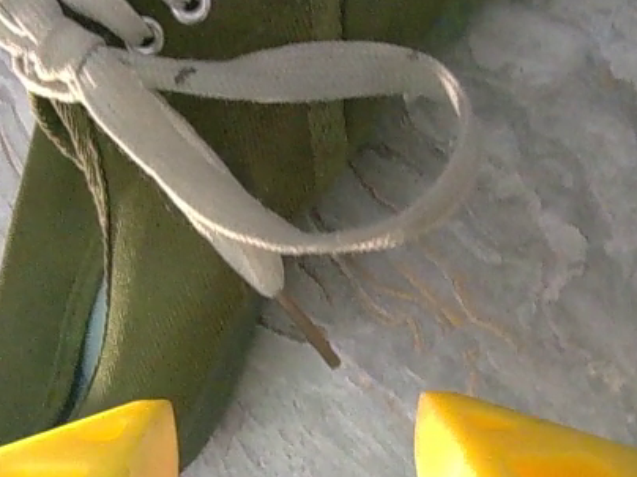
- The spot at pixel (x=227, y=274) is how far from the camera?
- 0.126 m
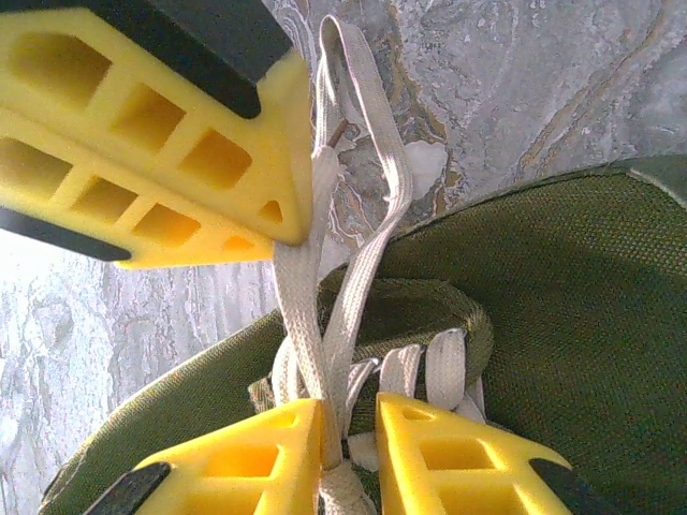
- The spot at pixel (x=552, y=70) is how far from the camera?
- 0.138 m
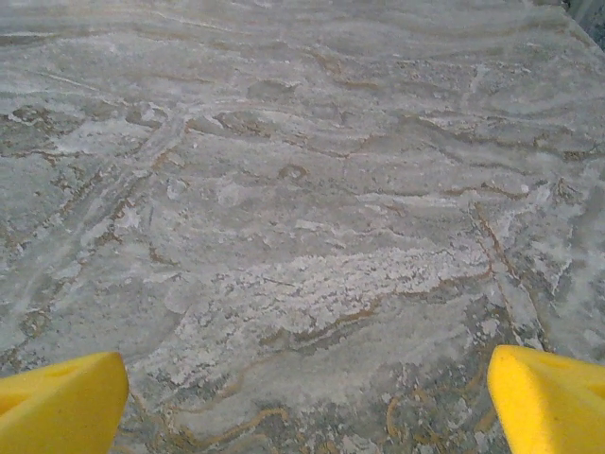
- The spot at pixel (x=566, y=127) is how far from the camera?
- 0.225 m
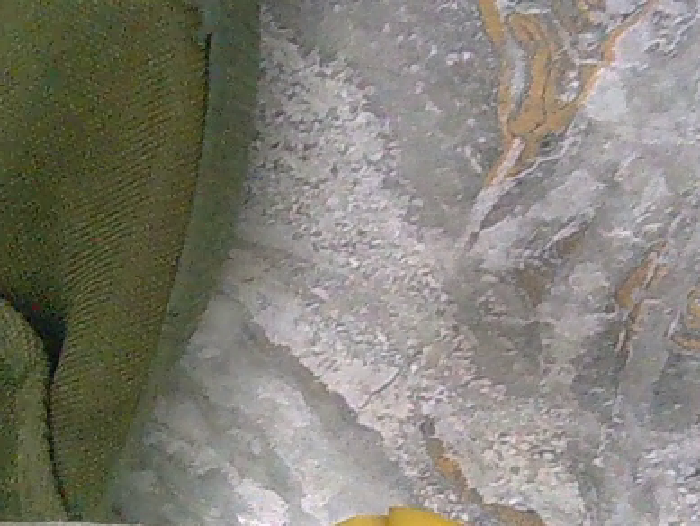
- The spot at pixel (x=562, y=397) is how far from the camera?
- 0.131 m
